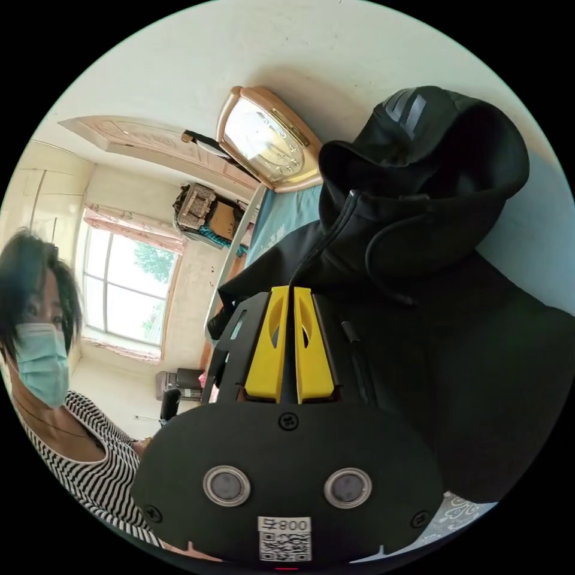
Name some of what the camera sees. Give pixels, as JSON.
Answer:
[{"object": "hood", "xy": [431, 156]}]

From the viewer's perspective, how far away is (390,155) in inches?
10.20

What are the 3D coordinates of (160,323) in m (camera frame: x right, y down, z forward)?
(-3.339, 0.775, 3.623)

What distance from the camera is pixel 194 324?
12.291ft

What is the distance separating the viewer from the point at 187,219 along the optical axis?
84.93 inches

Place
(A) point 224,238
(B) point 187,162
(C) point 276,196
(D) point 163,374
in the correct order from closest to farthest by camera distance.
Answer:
1. (C) point 276,196
2. (B) point 187,162
3. (A) point 224,238
4. (D) point 163,374

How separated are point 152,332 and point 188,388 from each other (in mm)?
1831

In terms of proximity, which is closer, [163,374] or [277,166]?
[277,166]

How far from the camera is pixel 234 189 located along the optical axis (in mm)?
2053

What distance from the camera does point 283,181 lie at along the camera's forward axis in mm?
803

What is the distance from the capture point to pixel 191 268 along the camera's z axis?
129.60 inches

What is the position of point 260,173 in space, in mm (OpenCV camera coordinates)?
(-168, -687, 832)

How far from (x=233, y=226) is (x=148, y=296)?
2.857 metres

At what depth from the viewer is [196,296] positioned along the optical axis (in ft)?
11.604

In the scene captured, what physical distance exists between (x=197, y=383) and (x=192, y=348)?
102.2 cm

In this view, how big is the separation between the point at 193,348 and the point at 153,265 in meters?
2.332

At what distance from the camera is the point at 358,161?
0.326m

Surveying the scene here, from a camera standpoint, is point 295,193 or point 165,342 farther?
point 165,342
